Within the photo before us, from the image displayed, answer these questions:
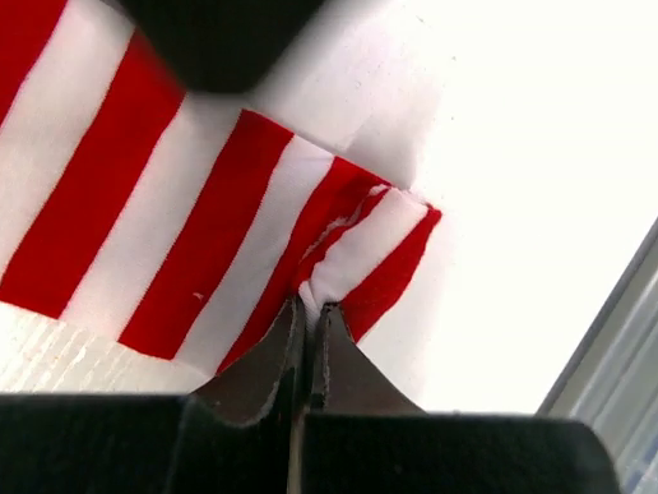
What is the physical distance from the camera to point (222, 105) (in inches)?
5.48

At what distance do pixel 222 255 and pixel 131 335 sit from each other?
3.3 centimetres

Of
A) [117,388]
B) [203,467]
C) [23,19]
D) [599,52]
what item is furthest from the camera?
[599,52]

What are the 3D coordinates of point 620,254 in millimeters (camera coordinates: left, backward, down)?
(-125, -210, 3)

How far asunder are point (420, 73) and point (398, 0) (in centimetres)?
2.3

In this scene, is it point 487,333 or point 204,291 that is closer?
point 204,291

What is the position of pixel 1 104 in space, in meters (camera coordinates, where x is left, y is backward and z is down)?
(0.078, -0.119, -0.034)

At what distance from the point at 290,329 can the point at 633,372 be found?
7.44 inches

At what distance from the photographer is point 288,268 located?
0.147 meters

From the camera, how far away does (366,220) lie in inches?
5.67

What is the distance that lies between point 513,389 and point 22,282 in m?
0.179

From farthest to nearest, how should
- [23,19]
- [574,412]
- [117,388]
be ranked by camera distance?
[574,412]
[117,388]
[23,19]

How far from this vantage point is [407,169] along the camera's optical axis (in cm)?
16.7

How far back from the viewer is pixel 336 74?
5.98 inches

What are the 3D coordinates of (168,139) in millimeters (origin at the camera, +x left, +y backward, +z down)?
(43, -134, -28)

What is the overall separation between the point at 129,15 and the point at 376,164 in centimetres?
8.1

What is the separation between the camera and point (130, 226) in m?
0.134

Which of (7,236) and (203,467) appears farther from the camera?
(7,236)

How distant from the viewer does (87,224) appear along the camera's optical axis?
13.0cm

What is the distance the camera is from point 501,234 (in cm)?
18.6

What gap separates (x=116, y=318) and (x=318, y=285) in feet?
0.184

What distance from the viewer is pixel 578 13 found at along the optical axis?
0.585 ft

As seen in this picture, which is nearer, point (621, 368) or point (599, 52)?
point (599, 52)
